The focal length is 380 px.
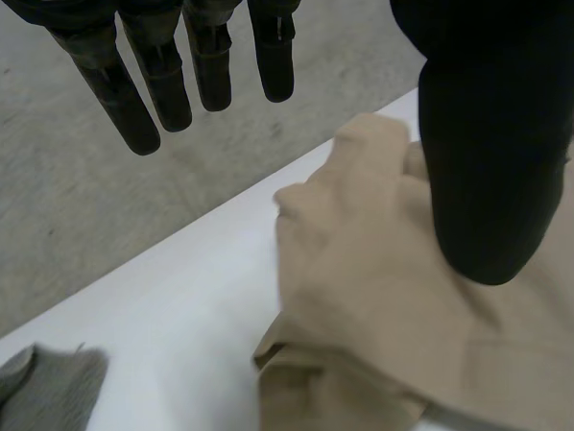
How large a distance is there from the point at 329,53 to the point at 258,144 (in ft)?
0.79

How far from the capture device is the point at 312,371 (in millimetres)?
193

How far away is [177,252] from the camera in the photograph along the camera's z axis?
0.54 metres

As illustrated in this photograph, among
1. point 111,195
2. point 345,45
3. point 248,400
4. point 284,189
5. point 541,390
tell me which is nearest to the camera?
point 541,390

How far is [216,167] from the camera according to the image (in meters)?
0.67

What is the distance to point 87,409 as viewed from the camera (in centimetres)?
28.3

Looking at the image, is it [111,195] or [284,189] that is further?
[111,195]

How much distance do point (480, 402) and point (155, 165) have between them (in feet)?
1.86

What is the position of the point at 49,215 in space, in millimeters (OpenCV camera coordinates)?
(-354, 0, 552)

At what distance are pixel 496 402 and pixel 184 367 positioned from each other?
0.709ft

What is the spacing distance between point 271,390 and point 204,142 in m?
0.52

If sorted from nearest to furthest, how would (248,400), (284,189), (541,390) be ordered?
(541,390)
(248,400)
(284,189)

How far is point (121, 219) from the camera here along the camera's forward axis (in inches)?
23.77

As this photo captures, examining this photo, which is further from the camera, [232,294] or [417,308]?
[232,294]

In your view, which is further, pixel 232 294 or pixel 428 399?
pixel 232 294

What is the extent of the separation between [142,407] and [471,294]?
23.6 centimetres

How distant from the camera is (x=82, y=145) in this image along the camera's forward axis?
1.831 feet

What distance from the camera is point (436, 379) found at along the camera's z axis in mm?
176

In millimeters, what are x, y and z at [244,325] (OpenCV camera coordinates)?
(-35, 91, 307)

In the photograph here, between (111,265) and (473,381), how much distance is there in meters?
0.57

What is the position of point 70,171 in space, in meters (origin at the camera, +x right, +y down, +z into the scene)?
(-0.324, -0.066, 0.556)

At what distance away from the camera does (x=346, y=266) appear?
0.756ft

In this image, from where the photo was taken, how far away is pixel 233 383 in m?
0.25
